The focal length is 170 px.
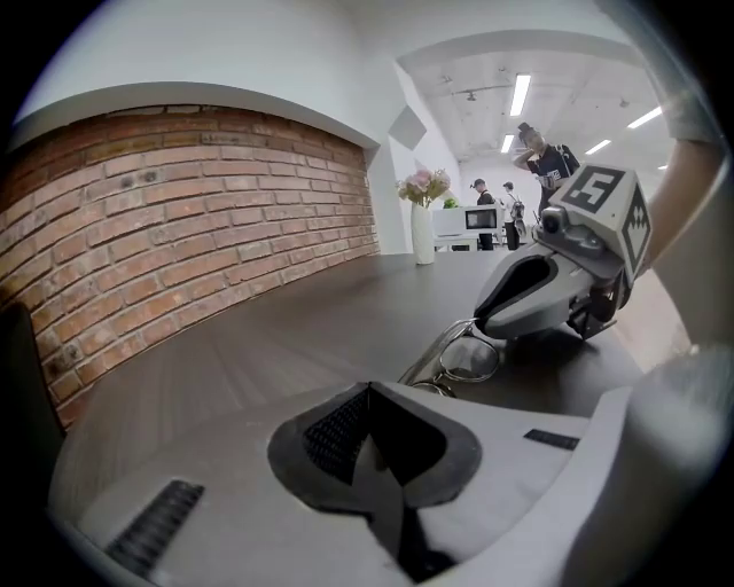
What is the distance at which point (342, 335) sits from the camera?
0.233m

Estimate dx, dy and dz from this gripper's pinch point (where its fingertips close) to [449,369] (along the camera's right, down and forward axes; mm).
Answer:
(65, 17, 33)

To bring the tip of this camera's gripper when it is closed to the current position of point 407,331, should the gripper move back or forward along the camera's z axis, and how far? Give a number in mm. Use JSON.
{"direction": "forward", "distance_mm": 106}

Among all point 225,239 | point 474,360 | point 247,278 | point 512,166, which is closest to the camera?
point 474,360

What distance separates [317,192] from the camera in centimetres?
72.1

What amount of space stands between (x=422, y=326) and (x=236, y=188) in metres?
0.686

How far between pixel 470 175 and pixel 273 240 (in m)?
6.235

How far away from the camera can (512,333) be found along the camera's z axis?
0.386 ft

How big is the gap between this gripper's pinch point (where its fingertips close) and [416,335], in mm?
107

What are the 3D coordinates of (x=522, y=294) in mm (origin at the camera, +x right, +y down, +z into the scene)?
(129, 0, 118)

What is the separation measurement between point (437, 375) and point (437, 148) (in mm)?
3239

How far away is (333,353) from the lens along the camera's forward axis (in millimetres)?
197

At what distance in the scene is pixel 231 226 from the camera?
17.69 inches

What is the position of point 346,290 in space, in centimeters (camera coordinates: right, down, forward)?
(-5.7, -0.7, 42.8)

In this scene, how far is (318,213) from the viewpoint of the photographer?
74.2cm

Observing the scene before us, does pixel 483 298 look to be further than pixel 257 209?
No

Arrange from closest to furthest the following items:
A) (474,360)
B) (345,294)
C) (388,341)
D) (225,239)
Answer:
(474,360) < (388,341) < (345,294) < (225,239)

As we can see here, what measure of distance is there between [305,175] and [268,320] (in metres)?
0.676

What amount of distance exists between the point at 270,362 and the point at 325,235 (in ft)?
2.306

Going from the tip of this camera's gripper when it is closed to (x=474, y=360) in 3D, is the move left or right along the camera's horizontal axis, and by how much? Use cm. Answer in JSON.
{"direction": "right", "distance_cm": 9.3}

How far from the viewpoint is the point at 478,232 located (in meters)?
1.382

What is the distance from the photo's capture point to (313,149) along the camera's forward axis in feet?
2.194

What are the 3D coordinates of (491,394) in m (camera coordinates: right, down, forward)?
(0.095, 0.079, 0.107)

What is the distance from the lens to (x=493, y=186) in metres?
4.139

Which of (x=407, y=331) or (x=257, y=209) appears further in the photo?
(x=257, y=209)

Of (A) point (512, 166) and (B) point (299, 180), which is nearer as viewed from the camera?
(B) point (299, 180)

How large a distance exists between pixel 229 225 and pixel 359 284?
0.466m
